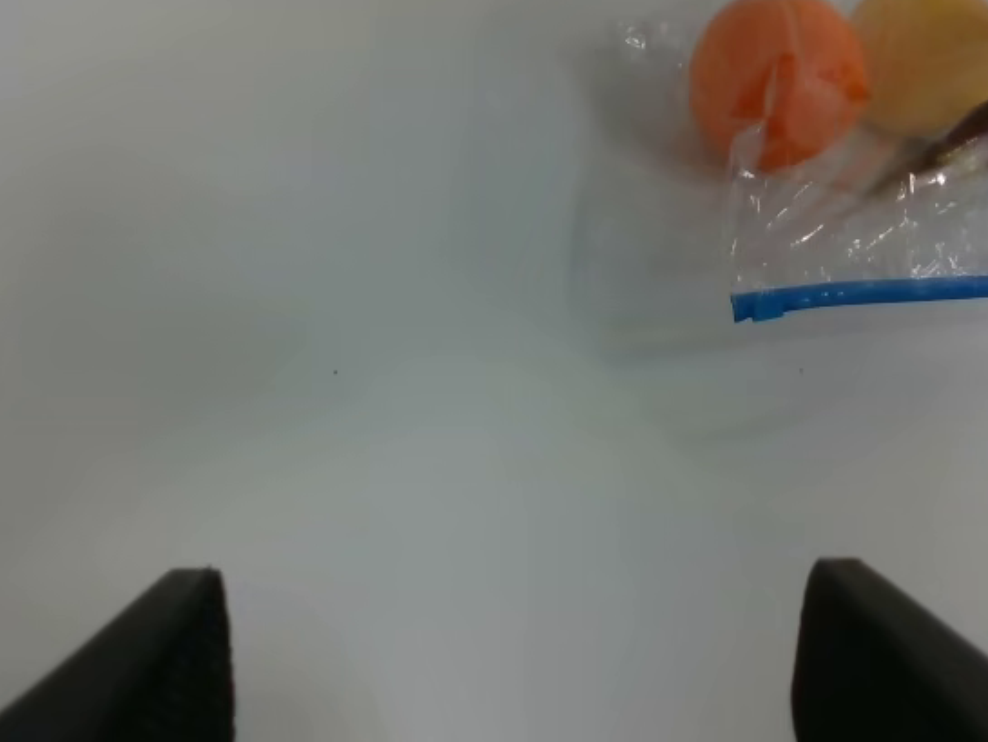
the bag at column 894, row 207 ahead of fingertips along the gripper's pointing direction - 15.1 inches
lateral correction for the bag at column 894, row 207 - 7.0 inches to the right
